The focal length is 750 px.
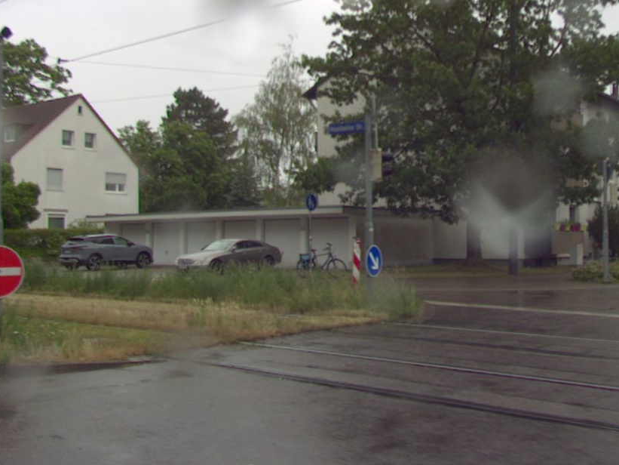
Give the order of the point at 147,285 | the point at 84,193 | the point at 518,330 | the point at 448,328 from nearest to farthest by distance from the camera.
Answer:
the point at 518,330 → the point at 448,328 → the point at 147,285 → the point at 84,193

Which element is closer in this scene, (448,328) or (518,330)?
(518,330)

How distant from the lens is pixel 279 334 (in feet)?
36.4

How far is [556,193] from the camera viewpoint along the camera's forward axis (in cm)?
2932

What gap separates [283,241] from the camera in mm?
33673

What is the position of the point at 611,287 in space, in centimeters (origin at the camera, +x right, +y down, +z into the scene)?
(922, 165, 2224)

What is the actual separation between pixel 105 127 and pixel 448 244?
96.2 feet

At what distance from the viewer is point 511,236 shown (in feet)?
107

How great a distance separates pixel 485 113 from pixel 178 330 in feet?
49.8

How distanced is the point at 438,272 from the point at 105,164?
31.9 m

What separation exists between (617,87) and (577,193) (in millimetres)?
5299

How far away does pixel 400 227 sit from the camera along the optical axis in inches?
1308

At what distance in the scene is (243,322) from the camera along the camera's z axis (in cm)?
1314

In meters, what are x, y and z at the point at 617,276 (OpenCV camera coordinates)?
(9.96, 1.38, 23.44)

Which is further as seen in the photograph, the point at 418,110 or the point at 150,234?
the point at 150,234

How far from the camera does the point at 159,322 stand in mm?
13648

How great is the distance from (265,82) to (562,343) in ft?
159

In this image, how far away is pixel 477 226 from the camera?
2758 centimetres

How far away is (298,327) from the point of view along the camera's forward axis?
1191 centimetres

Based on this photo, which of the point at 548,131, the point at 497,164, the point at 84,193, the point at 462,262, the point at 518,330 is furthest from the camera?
the point at 84,193

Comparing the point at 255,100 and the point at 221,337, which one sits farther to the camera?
the point at 255,100

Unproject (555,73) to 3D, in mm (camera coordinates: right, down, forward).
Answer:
(8679, -5437, 25704)

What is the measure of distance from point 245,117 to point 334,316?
4098 cm
